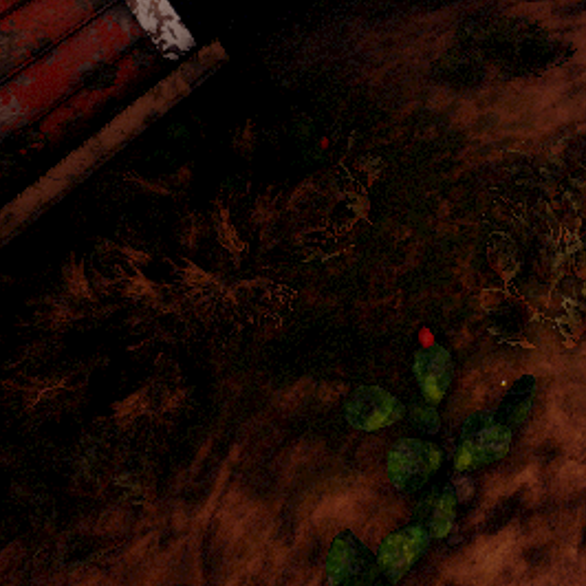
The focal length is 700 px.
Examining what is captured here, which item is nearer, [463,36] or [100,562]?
[100,562]

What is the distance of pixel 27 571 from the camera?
2966 mm

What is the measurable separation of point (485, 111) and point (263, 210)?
4.00 feet

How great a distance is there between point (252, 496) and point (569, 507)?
1.09m

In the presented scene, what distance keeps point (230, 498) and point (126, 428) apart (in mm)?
499

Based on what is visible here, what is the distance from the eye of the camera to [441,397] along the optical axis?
7.59ft

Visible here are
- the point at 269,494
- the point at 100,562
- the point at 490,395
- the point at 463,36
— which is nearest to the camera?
the point at 490,395

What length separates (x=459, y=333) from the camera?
103 inches

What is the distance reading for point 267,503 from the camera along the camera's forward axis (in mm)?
2601

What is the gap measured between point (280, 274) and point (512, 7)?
2.06 metres

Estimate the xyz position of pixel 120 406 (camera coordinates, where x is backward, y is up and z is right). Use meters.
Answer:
(-2.96, -0.40, -0.61)

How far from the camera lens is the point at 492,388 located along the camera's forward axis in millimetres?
2433

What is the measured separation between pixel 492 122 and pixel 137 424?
2.01 m

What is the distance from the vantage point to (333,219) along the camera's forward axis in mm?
3345

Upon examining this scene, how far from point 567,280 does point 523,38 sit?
154cm

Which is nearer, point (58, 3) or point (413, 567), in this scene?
point (413, 567)

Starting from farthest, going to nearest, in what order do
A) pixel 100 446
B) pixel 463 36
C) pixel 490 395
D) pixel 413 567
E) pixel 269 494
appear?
pixel 463 36 → pixel 100 446 → pixel 269 494 → pixel 490 395 → pixel 413 567

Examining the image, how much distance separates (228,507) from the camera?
2681 millimetres

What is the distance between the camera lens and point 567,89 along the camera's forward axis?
10.3 ft

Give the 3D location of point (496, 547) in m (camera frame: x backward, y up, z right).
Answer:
(-2.13, -0.73, 0.61)

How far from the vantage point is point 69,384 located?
3.03 m

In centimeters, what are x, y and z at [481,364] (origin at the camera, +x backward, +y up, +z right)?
(-250, -25, 68)
